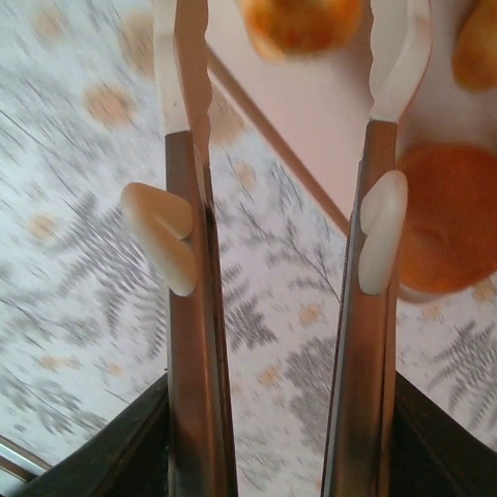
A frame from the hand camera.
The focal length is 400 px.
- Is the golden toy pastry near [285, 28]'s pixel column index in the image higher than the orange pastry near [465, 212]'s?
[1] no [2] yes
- [1]
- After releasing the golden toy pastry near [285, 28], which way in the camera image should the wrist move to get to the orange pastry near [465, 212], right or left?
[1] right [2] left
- [1]
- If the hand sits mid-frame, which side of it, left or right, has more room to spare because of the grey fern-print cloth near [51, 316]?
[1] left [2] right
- [2]
